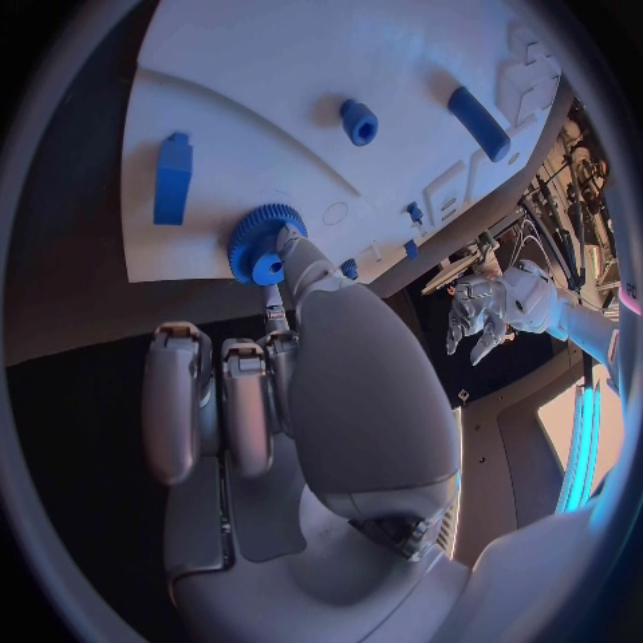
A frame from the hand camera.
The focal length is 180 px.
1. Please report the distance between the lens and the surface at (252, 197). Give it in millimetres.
97mm, roughly.
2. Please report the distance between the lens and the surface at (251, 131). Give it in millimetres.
63mm, roughly.
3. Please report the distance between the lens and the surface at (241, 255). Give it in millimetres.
120mm, roughly.
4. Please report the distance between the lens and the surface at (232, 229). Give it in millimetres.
111mm, roughly.
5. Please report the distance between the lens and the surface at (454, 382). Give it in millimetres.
2183mm, roughly.
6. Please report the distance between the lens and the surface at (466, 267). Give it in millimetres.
1242mm, roughly.
